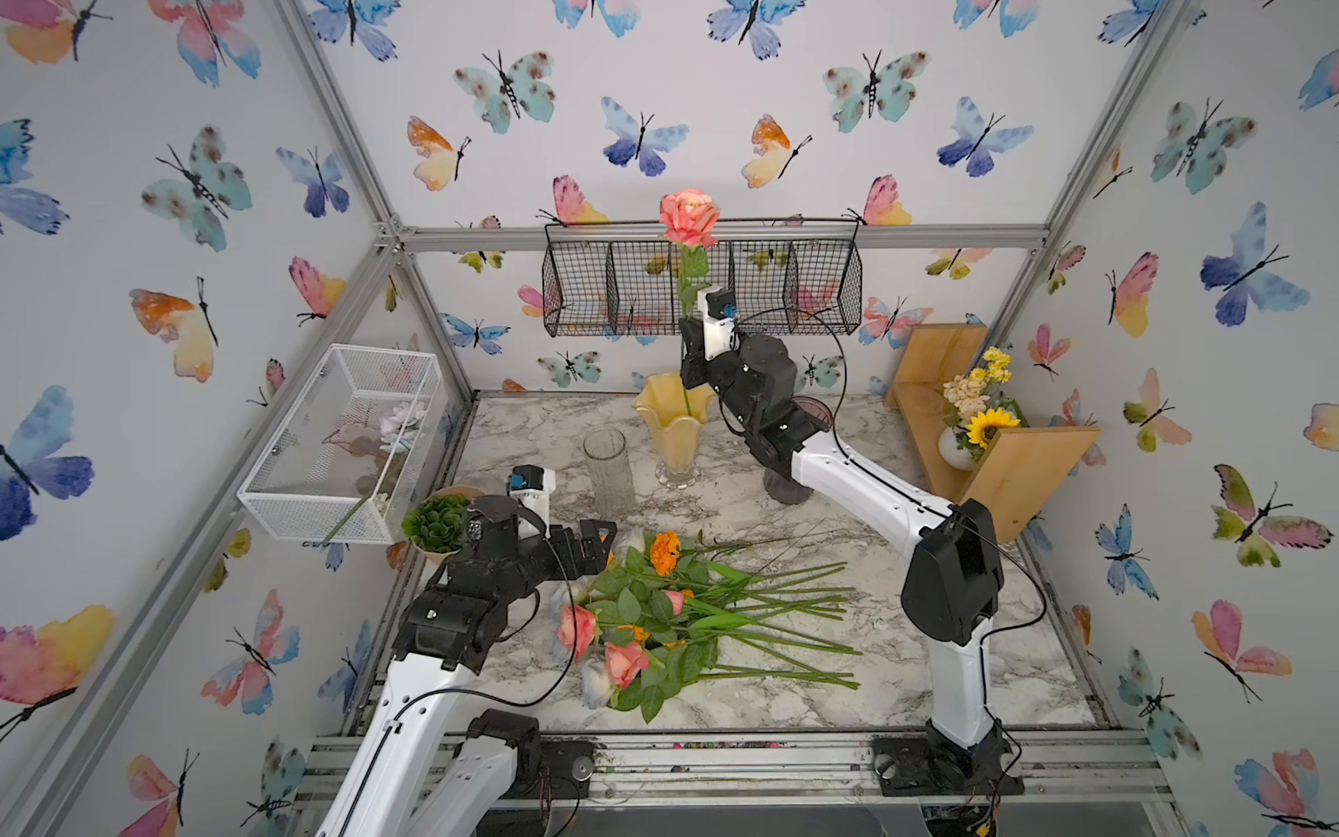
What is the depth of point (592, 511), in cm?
103.5
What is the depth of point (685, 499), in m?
1.055
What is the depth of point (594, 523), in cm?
65.1
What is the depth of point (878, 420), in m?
1.190
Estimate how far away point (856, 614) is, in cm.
90.7
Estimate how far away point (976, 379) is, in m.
0.879
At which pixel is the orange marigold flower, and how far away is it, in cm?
(665, 548), 88.0 cm
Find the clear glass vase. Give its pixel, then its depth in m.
(605, 448), 0.955 m
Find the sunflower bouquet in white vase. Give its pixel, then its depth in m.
(974, 419), 0.838 m
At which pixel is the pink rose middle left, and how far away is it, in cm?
(579, 623), 76.6 cm
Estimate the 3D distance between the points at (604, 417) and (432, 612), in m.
0.736
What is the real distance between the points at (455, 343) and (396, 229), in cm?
27.9
